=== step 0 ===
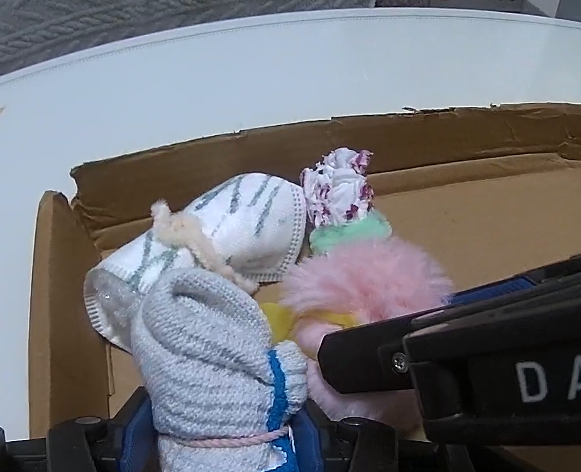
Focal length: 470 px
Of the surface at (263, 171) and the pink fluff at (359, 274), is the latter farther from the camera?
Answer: no
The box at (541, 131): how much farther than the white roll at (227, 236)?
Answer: approx. 61 millimetres
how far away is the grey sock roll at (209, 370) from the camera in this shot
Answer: approx. 126 millimetres
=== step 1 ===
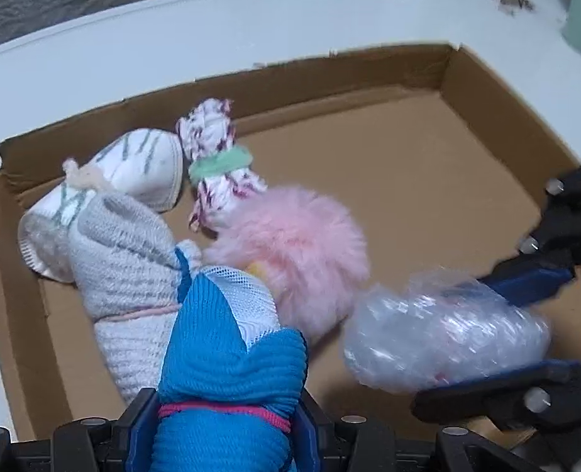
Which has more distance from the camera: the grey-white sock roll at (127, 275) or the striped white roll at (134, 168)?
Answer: the striped white roll
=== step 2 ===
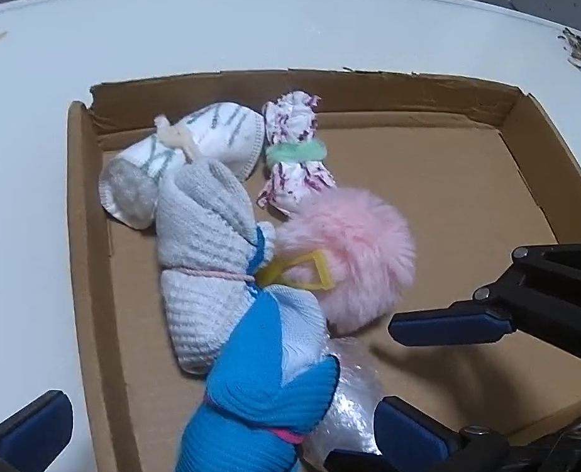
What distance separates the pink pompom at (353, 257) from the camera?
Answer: approx. 201 millimetres
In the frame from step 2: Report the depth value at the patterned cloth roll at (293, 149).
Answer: approx. 254 millimetres
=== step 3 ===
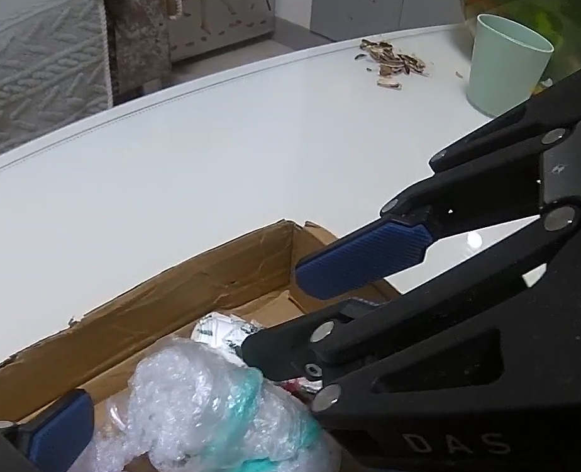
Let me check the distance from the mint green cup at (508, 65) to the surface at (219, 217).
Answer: approx. 286 millimetres
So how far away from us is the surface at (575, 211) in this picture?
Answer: approx. 80 millimetres
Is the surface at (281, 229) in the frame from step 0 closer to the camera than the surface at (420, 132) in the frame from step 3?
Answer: yes
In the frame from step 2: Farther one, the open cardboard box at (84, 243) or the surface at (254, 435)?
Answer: the open cardboard box at (84, 243)
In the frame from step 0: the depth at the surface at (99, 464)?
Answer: approx. 88 millimetres
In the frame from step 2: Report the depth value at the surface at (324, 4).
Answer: approx. 406 millimetres
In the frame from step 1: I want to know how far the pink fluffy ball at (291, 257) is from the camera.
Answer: approx. 178 millimetres
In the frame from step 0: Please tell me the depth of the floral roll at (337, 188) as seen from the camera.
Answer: approx. 189 millimetres
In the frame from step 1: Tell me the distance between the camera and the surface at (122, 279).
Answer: approx. 172 millimetres
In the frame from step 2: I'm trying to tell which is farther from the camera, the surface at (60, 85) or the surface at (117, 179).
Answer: the surface at (60, 85)
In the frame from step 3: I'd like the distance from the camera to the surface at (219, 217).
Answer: approx. 268 millimetres
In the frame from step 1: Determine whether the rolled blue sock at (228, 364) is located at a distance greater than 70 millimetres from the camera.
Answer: yes
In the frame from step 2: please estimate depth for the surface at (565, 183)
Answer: approx. 301 millimetres
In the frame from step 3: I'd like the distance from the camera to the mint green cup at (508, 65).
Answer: approx. 358 millimetres
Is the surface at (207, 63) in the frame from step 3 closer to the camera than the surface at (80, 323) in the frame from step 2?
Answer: no
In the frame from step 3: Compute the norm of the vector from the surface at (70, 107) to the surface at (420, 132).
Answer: approx. 834 millimetres
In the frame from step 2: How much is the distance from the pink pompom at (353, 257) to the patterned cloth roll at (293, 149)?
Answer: approx. 81 millimetres
